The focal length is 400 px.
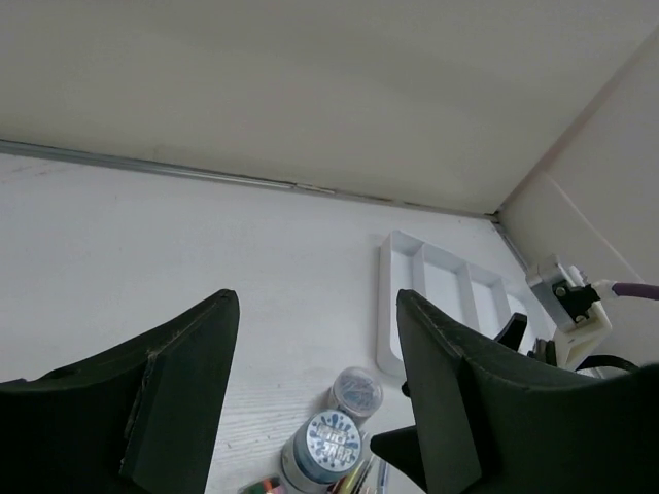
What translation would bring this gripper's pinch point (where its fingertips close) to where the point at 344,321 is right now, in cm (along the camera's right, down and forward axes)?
(2.3, 8.3, 43.3)

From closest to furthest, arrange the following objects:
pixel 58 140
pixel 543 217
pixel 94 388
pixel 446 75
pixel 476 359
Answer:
pixel 94 388
pixel 476 359
pixel 58 140
pixel 446 75
pixel 543 217

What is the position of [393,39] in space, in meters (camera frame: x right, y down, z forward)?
(0.093, -0.322, 0.605)

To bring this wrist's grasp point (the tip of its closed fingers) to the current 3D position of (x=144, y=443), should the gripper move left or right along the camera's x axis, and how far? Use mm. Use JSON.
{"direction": "left", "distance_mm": 29}

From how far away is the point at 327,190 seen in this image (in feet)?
2.582

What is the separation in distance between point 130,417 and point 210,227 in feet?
1.810

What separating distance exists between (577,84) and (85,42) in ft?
2.734

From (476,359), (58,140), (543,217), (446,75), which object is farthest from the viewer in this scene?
(543,217)

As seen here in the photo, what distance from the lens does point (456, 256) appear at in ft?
2.445

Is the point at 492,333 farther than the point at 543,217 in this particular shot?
No

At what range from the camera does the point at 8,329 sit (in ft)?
1.309

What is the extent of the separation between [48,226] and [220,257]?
8.30 inches

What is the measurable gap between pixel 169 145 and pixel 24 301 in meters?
0.314

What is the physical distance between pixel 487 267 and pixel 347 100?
0.442 meters

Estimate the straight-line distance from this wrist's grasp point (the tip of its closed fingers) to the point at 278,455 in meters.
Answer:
0.343

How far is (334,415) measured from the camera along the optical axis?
40.7cm

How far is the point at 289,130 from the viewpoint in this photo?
2.216 ft

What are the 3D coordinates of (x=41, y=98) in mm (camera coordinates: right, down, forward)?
(-386, -205, 528)

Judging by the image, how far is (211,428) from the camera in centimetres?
11.6

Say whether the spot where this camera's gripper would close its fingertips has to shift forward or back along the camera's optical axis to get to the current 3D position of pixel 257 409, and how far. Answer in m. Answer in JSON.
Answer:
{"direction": "forward", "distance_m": 0.300}

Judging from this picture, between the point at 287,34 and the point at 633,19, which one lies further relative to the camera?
the point at 633,19

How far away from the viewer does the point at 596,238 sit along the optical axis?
0.822 m

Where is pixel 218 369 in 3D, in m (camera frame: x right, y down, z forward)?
(-0.034, 0.035, 0.122)

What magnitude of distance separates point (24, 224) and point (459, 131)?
0.719 m

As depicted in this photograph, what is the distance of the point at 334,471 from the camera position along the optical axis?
37.1 cm

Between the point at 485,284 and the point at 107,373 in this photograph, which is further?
the point at 485,284

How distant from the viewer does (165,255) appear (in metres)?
0.533
